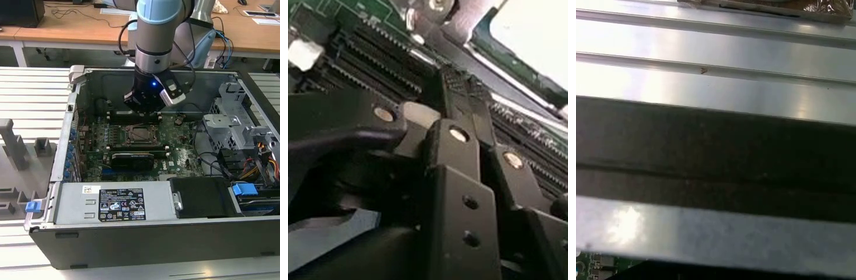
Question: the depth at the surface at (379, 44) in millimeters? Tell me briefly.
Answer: Around 158 mm.

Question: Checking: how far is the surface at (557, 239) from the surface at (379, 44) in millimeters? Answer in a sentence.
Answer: I get 89 mm.

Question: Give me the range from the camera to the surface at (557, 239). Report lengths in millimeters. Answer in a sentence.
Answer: It's 95 mm away.

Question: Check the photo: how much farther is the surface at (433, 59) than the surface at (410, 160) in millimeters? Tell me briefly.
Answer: Something like 51 mm.

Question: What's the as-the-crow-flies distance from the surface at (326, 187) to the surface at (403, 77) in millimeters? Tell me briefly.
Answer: About 67 mm.

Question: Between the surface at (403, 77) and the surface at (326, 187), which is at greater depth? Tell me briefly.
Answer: The surface at (403, 77).

